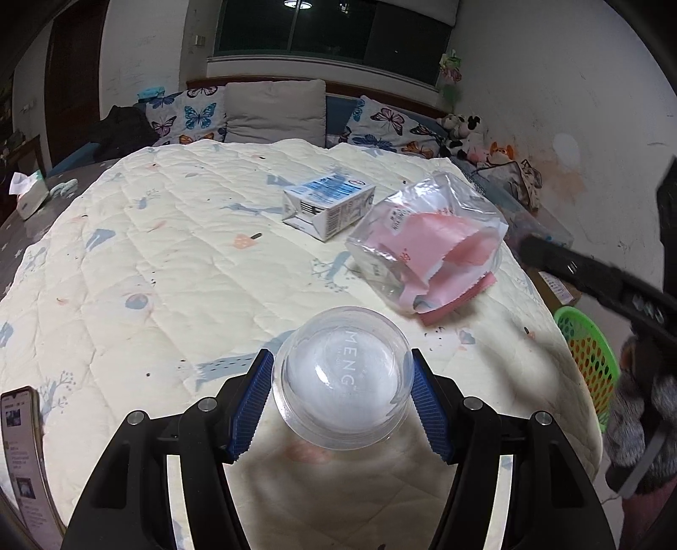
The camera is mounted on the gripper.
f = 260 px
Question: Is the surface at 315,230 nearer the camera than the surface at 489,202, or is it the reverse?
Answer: Depth-wise, of the surface at 315,230 and the surface at 489,202, the nearer is the surface at 489,202.

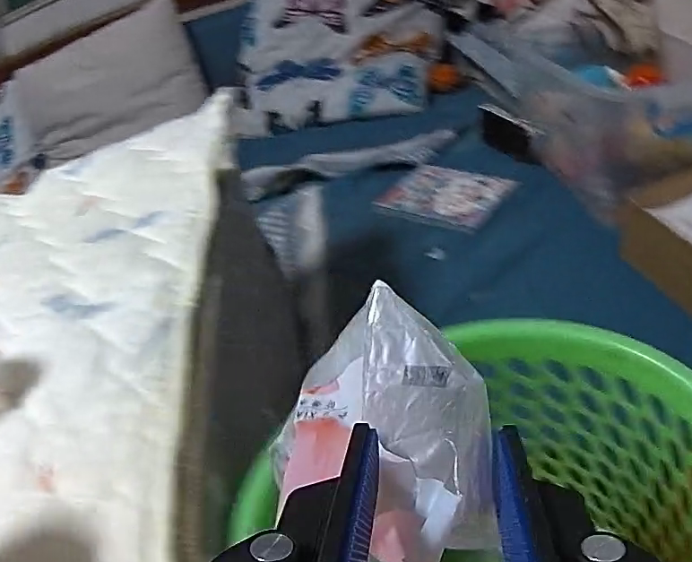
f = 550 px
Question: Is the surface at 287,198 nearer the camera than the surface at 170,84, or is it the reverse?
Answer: Depth-wise, of the surface at 287,198 and the surface at 170,84, the nearer is the surface at 287,198.

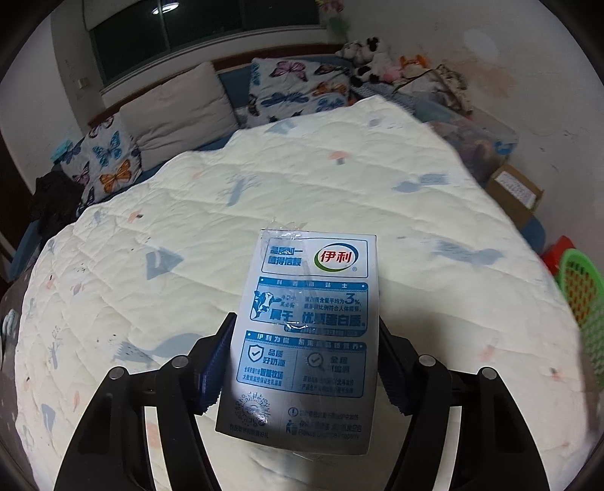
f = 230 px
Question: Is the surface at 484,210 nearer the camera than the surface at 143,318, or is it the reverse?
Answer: Depth-wise, of the surface at 484,210 and the surface at 143,318, the nearer is the surface at 143,318.

